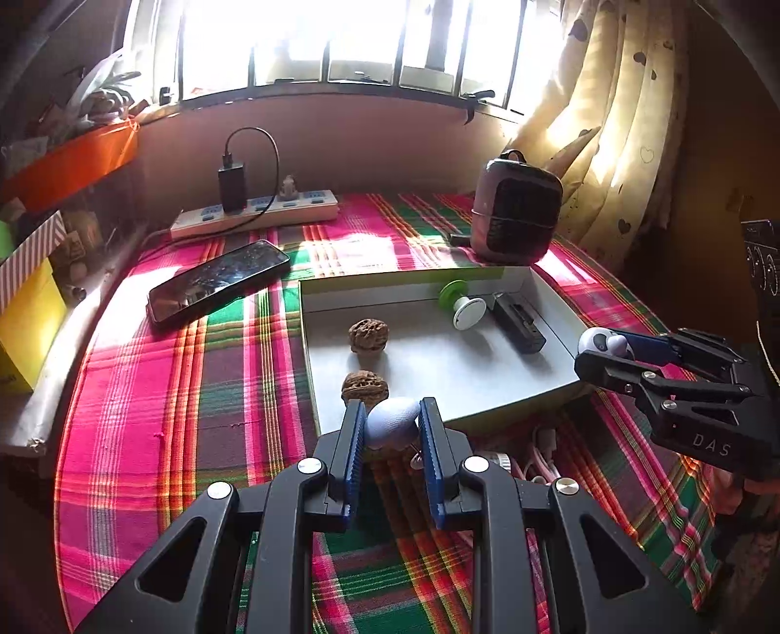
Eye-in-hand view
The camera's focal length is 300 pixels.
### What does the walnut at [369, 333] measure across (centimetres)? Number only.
2.9

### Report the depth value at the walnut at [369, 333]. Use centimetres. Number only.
21.1

